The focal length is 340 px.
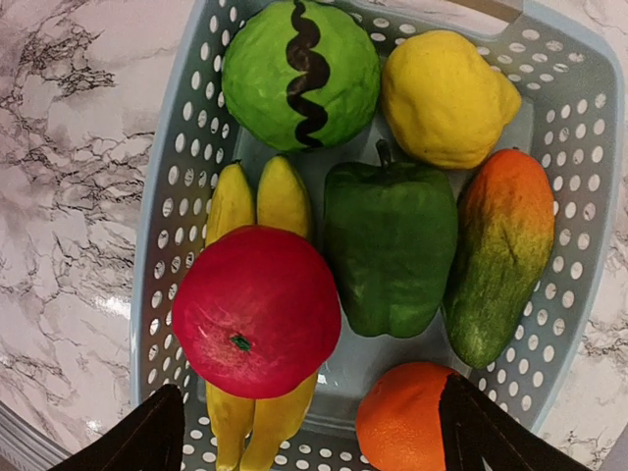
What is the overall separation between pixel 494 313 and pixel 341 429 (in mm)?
142

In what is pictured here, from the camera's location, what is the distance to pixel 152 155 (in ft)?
0.425

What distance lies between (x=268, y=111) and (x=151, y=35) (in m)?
0.157

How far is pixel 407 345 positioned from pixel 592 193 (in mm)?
146

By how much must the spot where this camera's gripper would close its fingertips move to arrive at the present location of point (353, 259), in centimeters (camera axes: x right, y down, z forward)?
(2.0, -4.0, 5.3)

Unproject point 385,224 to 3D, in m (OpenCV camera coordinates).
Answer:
(0.033, -0.004, 0.139)

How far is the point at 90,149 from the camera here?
221 millimetres

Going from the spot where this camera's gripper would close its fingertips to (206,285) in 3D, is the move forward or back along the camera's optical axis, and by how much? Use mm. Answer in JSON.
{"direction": "forward", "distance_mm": 26}

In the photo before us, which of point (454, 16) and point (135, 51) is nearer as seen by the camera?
point (454, 16)

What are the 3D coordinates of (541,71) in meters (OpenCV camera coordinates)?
(0.135, -0.092, 0.146)

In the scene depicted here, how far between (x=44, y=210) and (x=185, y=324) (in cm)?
21.4

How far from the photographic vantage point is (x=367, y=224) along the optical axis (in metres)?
0.141

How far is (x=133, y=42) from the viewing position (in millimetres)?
210

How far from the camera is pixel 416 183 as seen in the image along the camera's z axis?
5.50 inches

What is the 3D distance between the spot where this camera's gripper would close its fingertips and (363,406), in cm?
11.0

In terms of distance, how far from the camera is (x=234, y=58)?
0.134 meters

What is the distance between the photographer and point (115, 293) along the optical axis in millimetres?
229

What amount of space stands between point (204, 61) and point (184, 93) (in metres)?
0.021

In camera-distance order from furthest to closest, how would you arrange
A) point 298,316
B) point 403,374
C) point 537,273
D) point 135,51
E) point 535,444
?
1. point 135,51
2. point 403,374
3. point 537,273
4. point 298,316
5. point 535,444

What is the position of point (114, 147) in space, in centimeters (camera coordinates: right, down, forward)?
(-14.2, -6.3, 21.9)

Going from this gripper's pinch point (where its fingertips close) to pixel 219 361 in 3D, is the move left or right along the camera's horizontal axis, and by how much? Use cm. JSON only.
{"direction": "left", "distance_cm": 3.5}

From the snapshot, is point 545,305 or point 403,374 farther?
point 403,374

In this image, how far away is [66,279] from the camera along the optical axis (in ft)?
0.767

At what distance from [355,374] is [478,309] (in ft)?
0.327

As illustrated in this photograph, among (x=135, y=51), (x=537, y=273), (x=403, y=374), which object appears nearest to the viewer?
(x=537, y=273)

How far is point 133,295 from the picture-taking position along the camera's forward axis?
0.136 metres

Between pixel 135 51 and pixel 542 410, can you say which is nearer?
pixel 542 410
